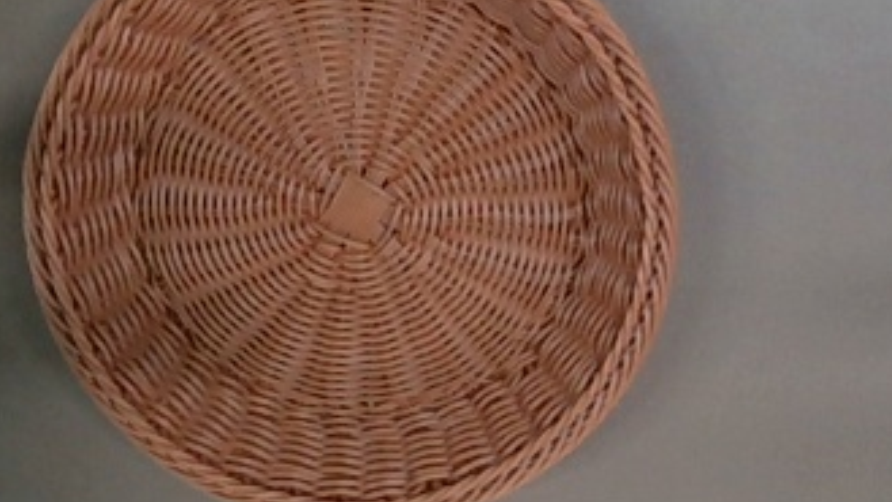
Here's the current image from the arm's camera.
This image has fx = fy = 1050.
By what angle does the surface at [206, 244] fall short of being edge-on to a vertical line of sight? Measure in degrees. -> 87
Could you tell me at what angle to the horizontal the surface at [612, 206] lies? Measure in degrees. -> 59
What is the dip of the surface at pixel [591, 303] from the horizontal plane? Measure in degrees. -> 54
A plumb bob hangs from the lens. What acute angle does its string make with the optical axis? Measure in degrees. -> 14
